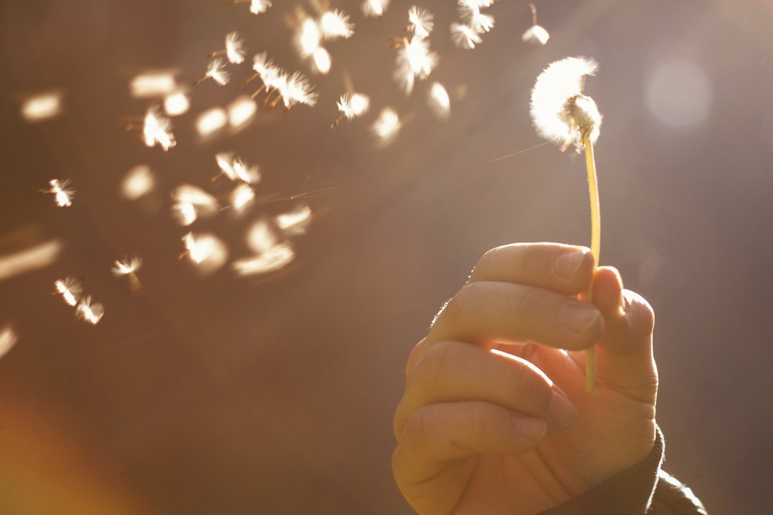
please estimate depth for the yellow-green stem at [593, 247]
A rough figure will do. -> The yellow-green stem at [593, 247] sits about 16 centimetres away.
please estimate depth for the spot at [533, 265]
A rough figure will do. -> The spot at [533, 265] sits about 17 centimetres away.
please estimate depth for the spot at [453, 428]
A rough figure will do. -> The spot at [453, 428] sits about 16 centimetres away.
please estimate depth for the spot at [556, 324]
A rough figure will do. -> The spot at [556, 324] sits about 16 centimetres away.
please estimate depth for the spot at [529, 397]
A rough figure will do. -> The spot at [529, 397] sits about 16 centimetres away.
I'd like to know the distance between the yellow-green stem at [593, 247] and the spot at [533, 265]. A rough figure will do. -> Close to 2 centimetres.
